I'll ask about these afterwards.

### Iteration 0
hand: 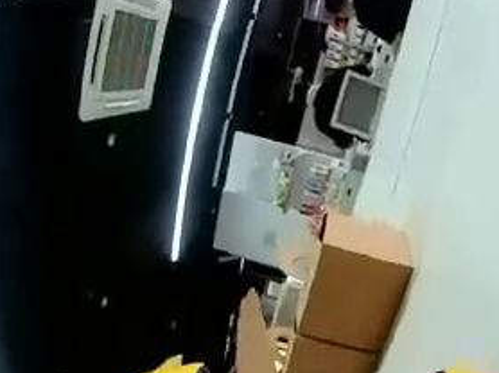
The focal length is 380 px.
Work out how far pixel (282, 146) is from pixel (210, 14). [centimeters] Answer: roughly 161 centimeters
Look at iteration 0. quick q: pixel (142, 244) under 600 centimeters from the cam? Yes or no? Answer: yes

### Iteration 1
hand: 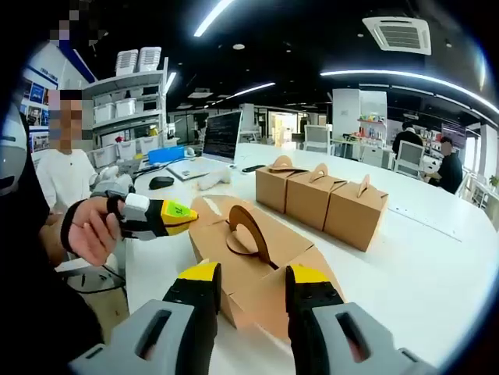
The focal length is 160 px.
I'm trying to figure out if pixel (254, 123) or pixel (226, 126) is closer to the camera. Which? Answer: pixel (226, 126)
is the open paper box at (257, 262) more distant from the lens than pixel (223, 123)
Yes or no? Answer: no
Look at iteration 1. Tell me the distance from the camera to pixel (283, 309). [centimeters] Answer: roughly 9 centimeters
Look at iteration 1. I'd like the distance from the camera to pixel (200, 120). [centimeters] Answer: roughly 532 centimeters
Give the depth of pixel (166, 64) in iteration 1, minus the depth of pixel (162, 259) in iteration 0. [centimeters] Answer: -277 centimeters
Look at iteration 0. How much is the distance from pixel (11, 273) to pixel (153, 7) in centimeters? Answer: roughly 205 centimeters
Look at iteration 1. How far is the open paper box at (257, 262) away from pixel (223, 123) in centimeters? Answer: roughly 76 centimeters
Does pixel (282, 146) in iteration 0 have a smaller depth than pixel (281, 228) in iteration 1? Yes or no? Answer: no
